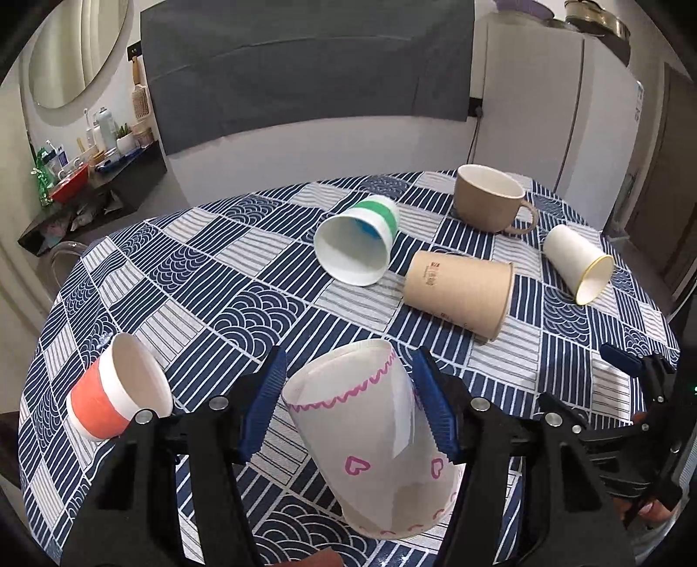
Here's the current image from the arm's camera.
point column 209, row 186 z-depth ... 86.0 cm
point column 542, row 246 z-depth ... 31.8 cm
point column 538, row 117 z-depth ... 58.4 cm
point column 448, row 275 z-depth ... 20.2 cm
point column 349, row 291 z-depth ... 26.3 cm
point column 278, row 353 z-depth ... 10.7 cm
